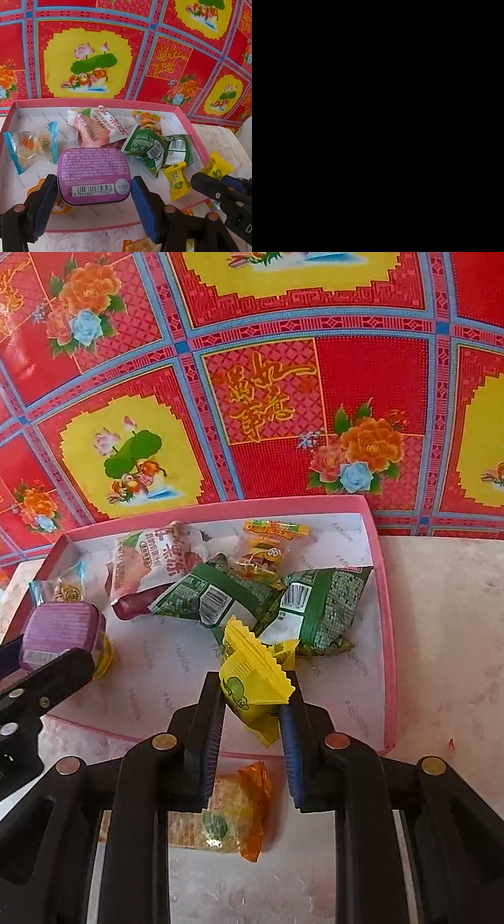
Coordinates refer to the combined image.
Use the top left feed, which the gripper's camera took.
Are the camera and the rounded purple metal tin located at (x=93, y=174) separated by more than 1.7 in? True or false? true
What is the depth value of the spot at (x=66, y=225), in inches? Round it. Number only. 5
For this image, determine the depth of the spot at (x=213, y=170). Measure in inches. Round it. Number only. 5
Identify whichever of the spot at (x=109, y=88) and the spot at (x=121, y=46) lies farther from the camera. spot at (x=109, y=88)
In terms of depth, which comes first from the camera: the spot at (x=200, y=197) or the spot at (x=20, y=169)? spot at (x=20, y=169)
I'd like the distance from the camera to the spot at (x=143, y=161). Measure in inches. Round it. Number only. 8
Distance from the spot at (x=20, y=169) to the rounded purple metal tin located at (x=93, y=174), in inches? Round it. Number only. 4
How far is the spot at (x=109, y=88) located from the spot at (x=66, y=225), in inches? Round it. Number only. 7
